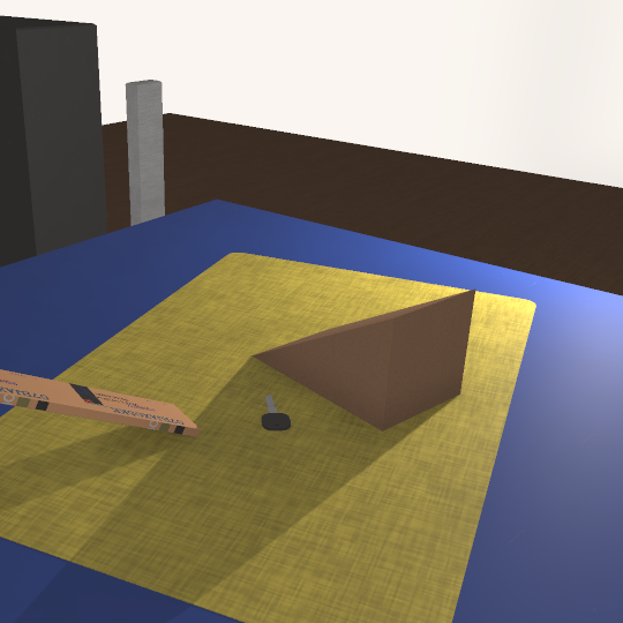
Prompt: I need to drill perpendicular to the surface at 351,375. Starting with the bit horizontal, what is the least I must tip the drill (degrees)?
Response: 0

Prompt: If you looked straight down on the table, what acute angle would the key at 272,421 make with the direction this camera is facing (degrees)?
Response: 11

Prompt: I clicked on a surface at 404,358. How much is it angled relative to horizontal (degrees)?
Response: 90

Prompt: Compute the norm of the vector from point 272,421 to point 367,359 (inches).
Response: 3.9

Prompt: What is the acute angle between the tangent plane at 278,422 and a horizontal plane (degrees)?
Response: 3

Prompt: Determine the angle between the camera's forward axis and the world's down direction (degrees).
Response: 67

